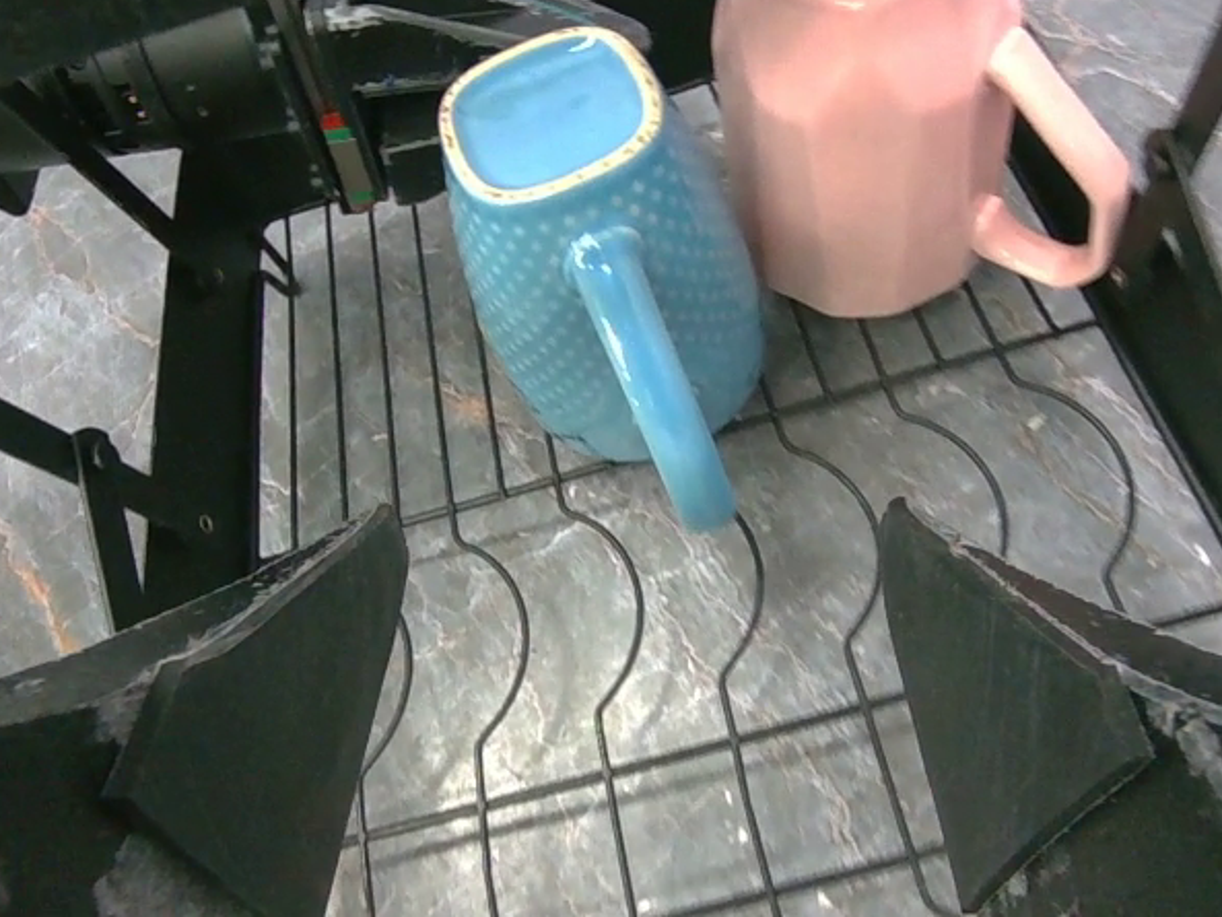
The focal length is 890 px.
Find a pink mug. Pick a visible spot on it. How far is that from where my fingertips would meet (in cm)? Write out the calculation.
Where the fingertips would meet: at (639, 525), depth ≈ 15.0 cm
Pink mug: at (880, 60), depth ≈ 21.7 cm
Ahead = object depth - fingertip depth = 21.7 - 15.0 = 6.7 cm
Right of the fingertips ≈ 5.8 cm
Down from the fingertips ≈ -10.6 cm
Distance = sqrt(ahead^2 + right^2 + down^2) = sqrt(6.7^2 + 5.8^2 + (-10.6)^2) = 13.8 cm
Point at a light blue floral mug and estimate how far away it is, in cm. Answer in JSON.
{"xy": [600, 242], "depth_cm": 18.8}
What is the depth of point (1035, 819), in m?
0.087
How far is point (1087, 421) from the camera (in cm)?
27.9
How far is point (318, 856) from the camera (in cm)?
10.7
